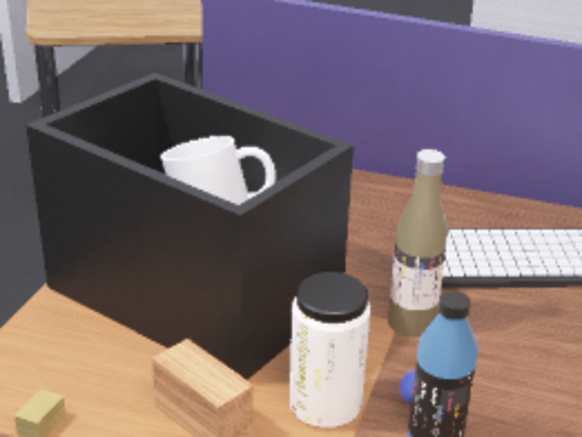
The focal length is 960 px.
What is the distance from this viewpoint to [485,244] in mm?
1309

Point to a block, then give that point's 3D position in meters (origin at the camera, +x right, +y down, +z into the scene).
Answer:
[204,395], at (-0.084, 0.175, 0.964)

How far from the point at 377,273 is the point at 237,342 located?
28.6cm

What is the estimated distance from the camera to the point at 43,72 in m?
2.42

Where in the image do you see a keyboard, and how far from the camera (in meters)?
(558, 257), 1.281 meters

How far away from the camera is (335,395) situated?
0.99 m

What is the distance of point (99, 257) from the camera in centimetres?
113.5

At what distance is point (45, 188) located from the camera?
114.1 centimetres

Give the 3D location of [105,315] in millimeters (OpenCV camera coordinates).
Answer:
(-216, 116, 1177)

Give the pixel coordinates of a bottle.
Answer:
(420, 250)

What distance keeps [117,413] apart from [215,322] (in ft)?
0.45

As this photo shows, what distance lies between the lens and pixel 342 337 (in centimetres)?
95.2

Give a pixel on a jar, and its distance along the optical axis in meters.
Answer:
(328, 348), 0.958 meters

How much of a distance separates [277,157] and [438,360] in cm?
35.7

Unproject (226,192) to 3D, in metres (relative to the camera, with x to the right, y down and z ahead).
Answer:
(-0.069, -0.027, 1.076)

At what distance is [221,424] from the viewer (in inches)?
38.03

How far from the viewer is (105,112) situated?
3.886 feet
